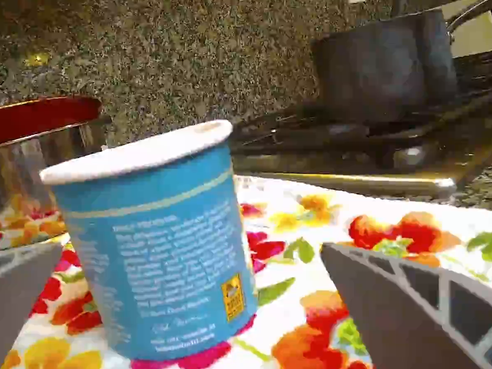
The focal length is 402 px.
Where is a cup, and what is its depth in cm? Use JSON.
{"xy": [160, 244], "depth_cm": 14.5}
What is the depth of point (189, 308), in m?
0.150
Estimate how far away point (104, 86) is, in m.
0.720
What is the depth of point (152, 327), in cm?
15.1
